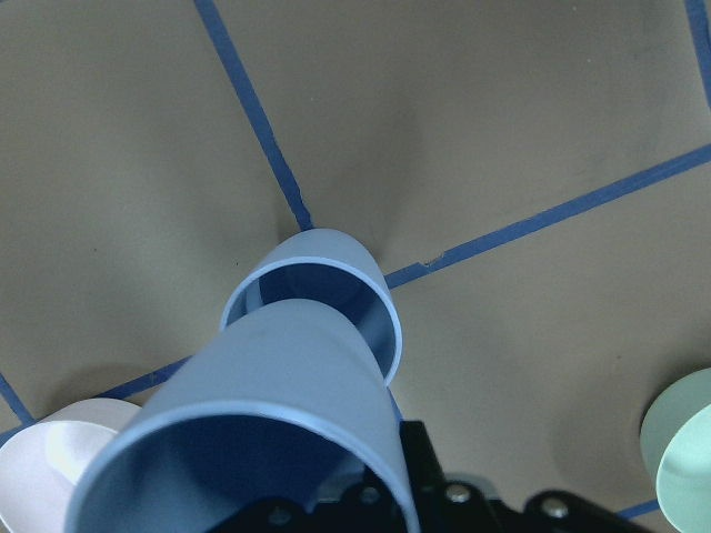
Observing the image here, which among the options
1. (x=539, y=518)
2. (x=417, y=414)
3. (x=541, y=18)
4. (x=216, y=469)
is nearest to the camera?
(x=539, y=518)

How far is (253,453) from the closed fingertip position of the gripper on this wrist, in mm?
51

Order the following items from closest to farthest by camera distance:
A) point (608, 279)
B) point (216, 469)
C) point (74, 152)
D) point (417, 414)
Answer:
1. point (216, 469)
2. point (74, 152)
3. point (608, 279)
4. point (417, 414)

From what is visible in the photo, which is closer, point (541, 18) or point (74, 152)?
point (541, 18)

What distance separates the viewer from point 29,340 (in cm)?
33.9

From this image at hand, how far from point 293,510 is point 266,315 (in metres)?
0.07

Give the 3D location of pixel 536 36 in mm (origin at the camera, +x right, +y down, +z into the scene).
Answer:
(96, -125, 279)

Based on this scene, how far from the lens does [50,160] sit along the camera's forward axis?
0.994 ft

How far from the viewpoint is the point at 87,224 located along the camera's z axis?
0.32 metres

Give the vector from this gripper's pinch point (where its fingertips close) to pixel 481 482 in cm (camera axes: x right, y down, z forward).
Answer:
(7.7, 9.7, 21.0)

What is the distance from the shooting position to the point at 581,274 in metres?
0.32

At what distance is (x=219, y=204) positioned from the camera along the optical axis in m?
0.31

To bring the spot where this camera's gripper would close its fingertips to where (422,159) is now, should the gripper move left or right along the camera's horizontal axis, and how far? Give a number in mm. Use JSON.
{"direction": "right", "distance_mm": 26}

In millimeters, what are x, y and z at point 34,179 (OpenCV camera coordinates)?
(-192, -52, 306)

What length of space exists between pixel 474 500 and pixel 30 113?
1.028 feet

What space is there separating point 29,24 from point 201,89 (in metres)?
0.10

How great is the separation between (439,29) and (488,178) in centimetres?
8.6

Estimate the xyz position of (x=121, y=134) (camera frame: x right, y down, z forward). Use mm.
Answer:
(-136, -76, 298)

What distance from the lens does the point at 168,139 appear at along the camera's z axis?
0.30m

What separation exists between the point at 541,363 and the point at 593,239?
8.8 centimetres

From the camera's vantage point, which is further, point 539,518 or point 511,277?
point 511,277

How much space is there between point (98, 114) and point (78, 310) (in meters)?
0.12

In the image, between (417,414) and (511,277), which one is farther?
(417,414)

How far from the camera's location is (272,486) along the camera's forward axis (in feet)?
0.57

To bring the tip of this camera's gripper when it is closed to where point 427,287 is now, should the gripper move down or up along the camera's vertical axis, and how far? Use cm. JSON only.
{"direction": "up", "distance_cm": 4.5}

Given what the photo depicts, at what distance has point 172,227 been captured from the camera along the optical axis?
315 millimetres

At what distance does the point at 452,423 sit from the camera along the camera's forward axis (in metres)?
0.36
